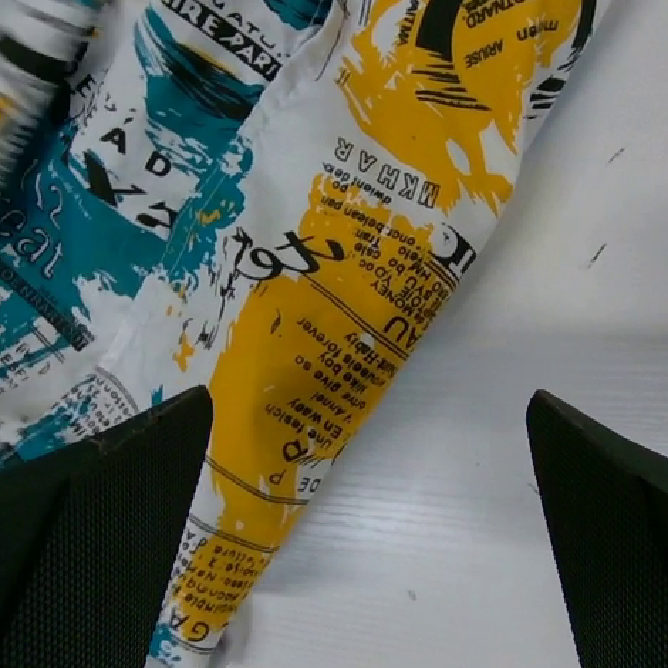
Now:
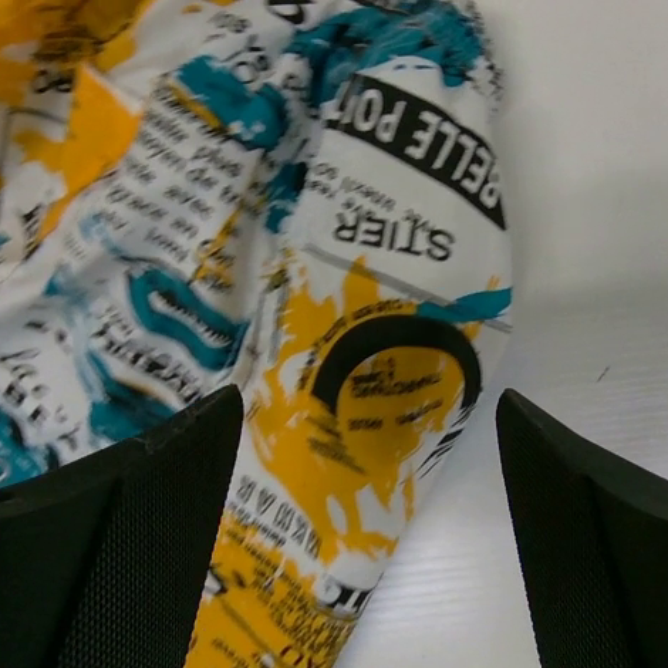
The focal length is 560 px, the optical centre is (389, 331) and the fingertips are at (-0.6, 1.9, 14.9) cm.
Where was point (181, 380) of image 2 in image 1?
[254, 47]
